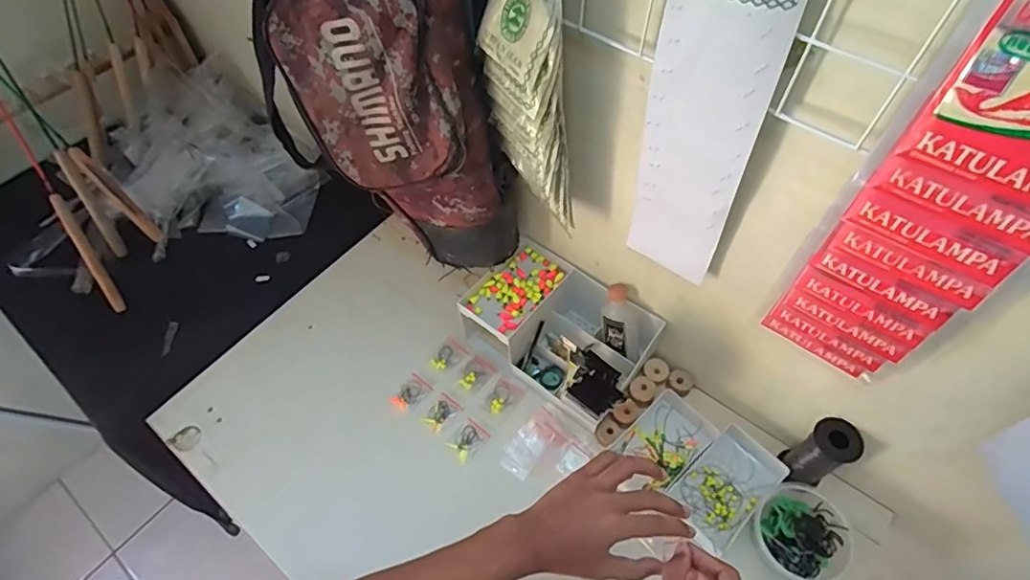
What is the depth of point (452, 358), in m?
0.76
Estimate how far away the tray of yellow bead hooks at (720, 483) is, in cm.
64.3
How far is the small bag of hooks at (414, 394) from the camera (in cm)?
73.4
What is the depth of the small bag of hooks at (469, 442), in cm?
69.8
